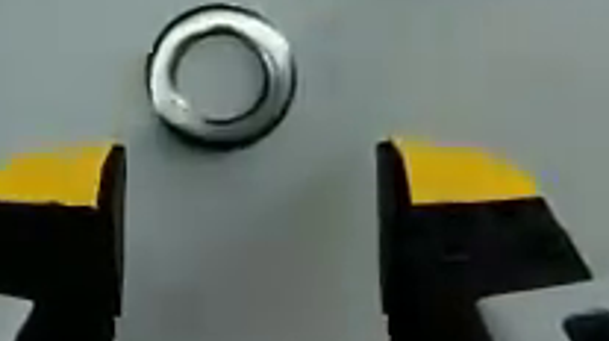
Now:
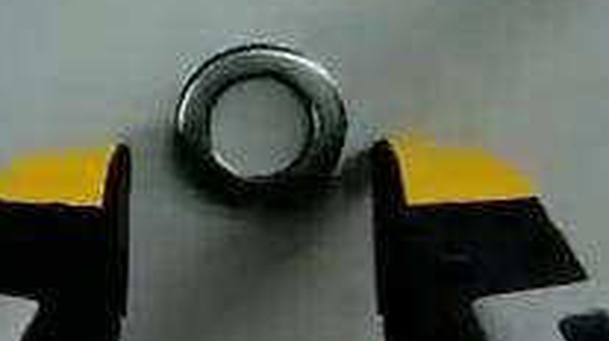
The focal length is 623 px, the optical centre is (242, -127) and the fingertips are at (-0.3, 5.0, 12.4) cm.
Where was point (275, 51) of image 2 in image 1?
[231, 11]
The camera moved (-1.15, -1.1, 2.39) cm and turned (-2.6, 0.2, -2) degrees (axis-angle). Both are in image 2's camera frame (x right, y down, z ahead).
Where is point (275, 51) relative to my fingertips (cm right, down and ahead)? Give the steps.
Match in image 1: (231, 11)
Lens distortion: small
With the camera's turn undone = (231, 11) rotated by (2.6, -0.2, 2) degrees = (225, -19)
Parallax in y = -19 - 51 = -70 px
Pixels from centre = -19 - (-127) = 108 px
Depth = (focal length * move down - pixels from centre * move ahead) / parallax = (623 * (-1.1) - 108 * 2.39) / (-70) = (-685.3 - 258.12) / (-70) = -943.42 / (-70) = 13.5 cm
Right of the camera = (x - centre x) * depth / focal length = (275 - 242) * 13.5 / 623 = 0.7 cm
Down from the camera = (y - centre y) * depth / focal length = (51 - (-127)) * 13.5 / 623 = 3.9 cm
Offset = (right, down, depth) - fingertips = (0.7, 3.9, 13.5) - (-0.3, 5.0, 12.4) = (1.0, -1.1, 1.1) cm
Between the fingers? maybe
